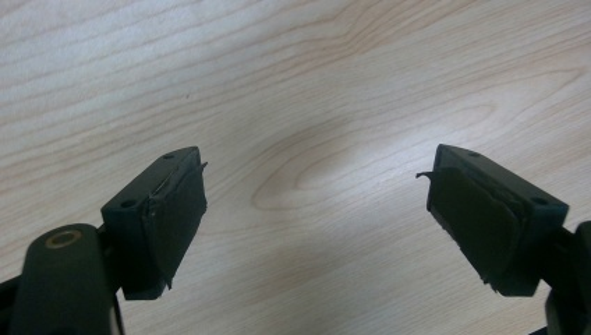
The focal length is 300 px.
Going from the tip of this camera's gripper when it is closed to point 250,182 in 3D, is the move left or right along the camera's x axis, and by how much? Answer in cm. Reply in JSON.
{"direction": "left", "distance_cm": 3.1}

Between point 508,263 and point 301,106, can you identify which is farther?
point 301,106

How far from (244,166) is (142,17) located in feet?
0.251

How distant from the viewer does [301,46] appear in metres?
0.135

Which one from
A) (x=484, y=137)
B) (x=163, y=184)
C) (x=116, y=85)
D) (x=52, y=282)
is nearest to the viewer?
(x=52, y=282)

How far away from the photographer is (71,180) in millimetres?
133

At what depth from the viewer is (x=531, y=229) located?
6.6 centimetres

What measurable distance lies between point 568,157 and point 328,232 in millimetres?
131

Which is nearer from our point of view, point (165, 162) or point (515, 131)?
point (165, 162)

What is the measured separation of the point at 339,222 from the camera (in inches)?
5.84

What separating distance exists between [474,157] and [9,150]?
0.594 feet

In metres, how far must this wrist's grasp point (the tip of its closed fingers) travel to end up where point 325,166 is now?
0.033

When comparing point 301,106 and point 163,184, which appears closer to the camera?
point 163,184

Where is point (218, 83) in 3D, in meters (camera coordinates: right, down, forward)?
(-0.034, -0.038, 0.134)

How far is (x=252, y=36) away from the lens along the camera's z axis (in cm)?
13.3

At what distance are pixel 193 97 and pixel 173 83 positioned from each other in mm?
10

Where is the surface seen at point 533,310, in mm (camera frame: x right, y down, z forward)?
(131, 79, 166)

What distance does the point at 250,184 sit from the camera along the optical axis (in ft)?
0.465

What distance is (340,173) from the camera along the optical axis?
0.145 m

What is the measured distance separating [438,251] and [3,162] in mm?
207

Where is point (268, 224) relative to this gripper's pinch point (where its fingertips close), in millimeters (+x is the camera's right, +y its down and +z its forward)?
(-23, 25, 33)

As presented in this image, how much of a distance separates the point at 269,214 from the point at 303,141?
38 mm

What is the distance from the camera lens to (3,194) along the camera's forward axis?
0.431 ft

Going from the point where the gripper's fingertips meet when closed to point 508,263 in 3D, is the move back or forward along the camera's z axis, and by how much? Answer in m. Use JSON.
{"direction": "back", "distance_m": 0.042}

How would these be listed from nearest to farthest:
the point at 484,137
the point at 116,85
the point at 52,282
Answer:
the point at 52,282, the point at 116,85, the point at 484,137

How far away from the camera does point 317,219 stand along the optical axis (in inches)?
5.79

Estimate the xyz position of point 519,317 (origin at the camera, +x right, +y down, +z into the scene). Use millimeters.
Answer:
(123, 83, 166)
